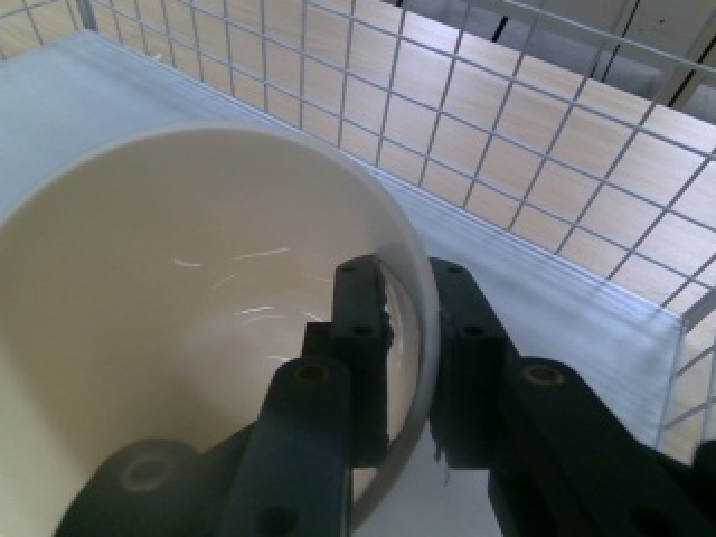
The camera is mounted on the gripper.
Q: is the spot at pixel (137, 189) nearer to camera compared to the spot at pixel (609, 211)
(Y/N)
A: Y
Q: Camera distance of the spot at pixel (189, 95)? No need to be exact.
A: 11 in
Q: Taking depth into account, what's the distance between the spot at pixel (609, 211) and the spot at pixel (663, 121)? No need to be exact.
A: 5 in
